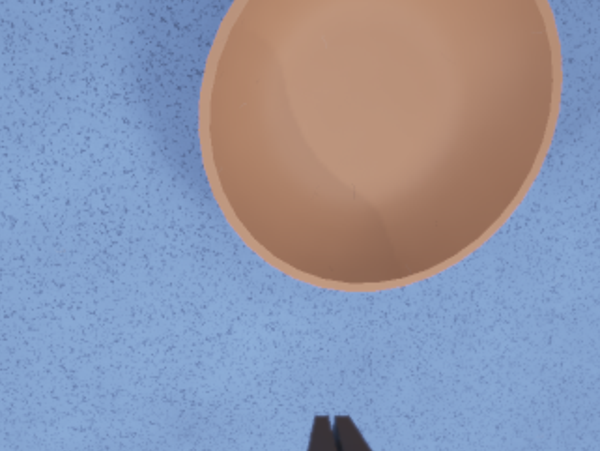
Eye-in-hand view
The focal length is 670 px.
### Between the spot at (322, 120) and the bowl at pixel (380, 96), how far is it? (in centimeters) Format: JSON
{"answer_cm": 1.9}

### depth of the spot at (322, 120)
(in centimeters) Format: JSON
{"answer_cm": 21.3}

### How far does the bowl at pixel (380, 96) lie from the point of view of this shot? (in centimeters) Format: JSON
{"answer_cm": 21.5}

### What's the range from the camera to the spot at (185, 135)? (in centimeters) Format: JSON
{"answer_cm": 20.8}

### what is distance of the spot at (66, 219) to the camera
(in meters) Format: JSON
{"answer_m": 0.207}

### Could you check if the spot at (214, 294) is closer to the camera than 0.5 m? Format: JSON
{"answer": true}

